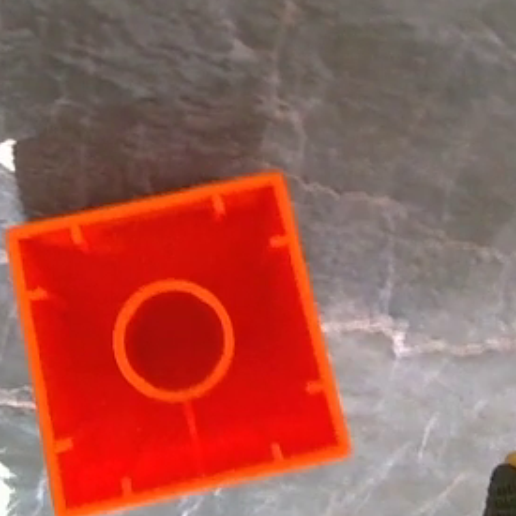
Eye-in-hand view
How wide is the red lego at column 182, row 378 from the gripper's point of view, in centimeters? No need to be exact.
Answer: 3 centimeters.
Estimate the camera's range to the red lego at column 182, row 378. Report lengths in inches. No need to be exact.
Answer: 3 inches.
